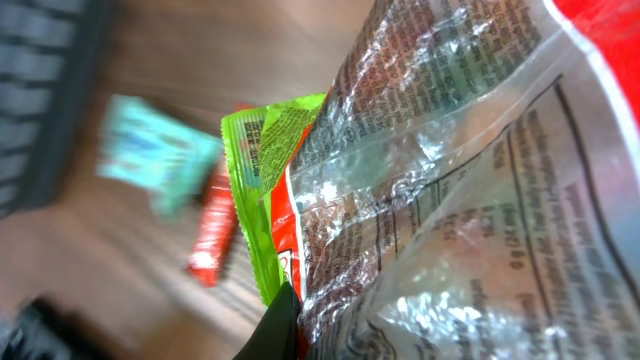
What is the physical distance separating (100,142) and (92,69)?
85mm

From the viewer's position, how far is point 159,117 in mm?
288

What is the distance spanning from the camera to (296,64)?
0.855 ft

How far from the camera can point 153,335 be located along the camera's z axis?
12.06 inches

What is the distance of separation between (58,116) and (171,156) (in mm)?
184

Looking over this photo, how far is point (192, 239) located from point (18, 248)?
0.286 m

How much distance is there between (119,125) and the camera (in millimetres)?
301

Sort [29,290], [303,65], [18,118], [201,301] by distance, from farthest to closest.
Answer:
[29,290] → [18,118] → [201,301] → [303,65]

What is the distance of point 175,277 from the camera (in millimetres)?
299

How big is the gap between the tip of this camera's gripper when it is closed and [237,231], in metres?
0.193

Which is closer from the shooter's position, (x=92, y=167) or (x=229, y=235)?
(x=229, y=235)

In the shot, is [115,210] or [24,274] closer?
[115,210]

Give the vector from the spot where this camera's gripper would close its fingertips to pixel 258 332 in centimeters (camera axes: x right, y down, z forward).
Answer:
(-1.1, -0.4, -3.1)

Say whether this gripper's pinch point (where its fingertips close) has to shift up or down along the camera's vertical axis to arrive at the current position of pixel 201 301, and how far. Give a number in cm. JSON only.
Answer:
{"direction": "down", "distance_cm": 7.4}

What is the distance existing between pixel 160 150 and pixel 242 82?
91 millimetres

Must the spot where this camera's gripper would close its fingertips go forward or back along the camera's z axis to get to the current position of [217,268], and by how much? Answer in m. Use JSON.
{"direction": "forward", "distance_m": 0.179}

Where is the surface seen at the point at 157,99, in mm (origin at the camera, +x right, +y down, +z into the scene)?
(-158, -79, 320)

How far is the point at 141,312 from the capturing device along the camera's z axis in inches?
12.36

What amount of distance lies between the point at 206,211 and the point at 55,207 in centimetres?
22.9

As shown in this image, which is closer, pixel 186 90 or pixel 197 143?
pixel 197 143

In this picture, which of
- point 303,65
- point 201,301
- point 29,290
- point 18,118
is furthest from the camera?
point 29,290

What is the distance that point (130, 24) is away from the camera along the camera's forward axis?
0.344 m

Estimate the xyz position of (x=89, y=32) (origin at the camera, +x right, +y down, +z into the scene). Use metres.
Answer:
(-0.242, -0.156, 0.342)

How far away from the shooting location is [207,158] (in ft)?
0.901

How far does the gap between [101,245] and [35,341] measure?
0.395 feet

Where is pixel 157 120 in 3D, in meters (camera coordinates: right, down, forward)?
(-0.142, -0.052, 0.287)

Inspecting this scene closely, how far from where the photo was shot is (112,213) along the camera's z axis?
338mm
